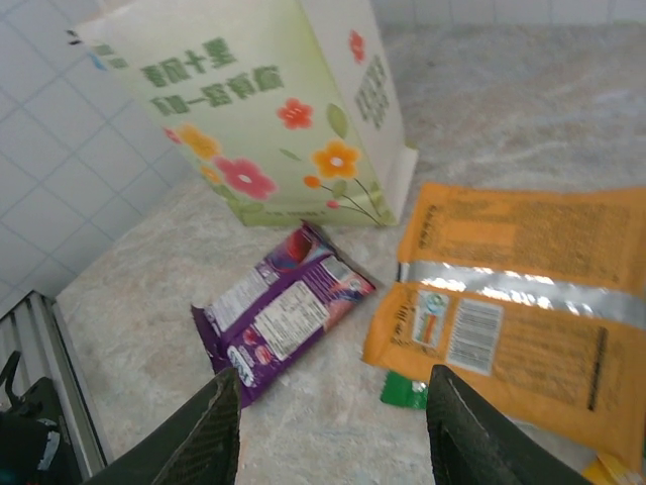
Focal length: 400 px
[request] Compute the norm of the vector from the orange packet near (512,307) to the purple packet near (283,313).
(A) 0.493 m
(B) 0.121 m
(C) 0.193 m
(D) 0.309 m
[reply] C
[request] Compute the norm of the vector from the spot at pixel (417,163) to the spot at pixel (613,411).
(A) 0.643 m
(B) 0.306 m
[reply] B
[request] Compute the norm of the vector from the spot at pixel (373,227) to the spot at pixel (567,181).
(A) 0.183 m
(B) 0.112 m
[reply] A
[request] Compute the norm of the vector from the spot at pixel (298,366) to the spot at pixel (182,186).
(A) 0.191 m
(B) 0.040 m
(C) 0.414 m
(D) 0.088 m
[reply] C
[request] Say the depth of the orange packet near (512,307).
(A) 0.353 m
(B) 0.170 m
(C) 0.245 m
(D) 0.118 m
[reply] C
[request] Are the camera and the purple packet near (283,313) separated by more than 0.55 m?
(A) No
(B) Yes
[reply] A
[request] Given the spot at pixel (613,411) and the spot at pixel (65,312), return the one farther from the camera.
(A) the spot at pixel (613,411)
(B) the spot at pixel (65,312)
[reply] B
[request] Is the spot at pixel (567,181) located more distant from the camera compared to the spot at pixel (373,227)?
(A) Yes
(B) No
[reply] B
